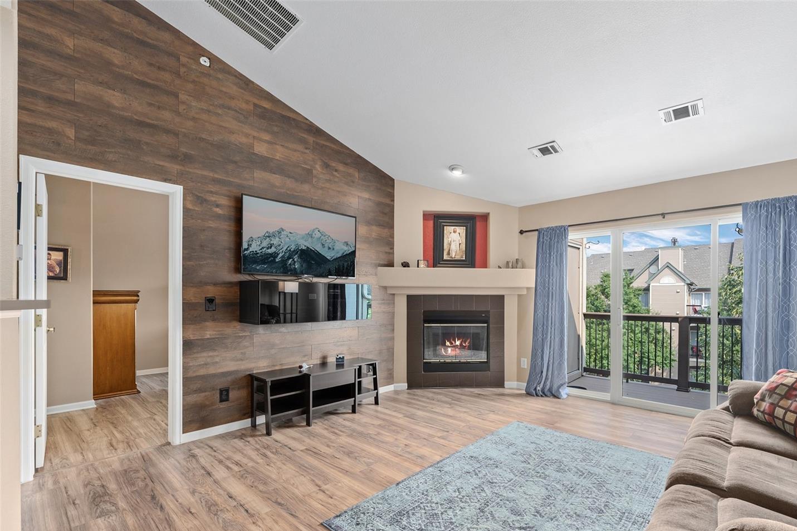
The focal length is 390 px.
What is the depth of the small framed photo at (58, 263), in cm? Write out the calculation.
Edge pixels: (58, 246), (58, 280)
True size ≈ 35.6 cm
Size in pixels = 280 − 246 = 34 px
Distance = focal length × true size / size in pixels = 390 × 35.6 / 34 = 408.4 cm
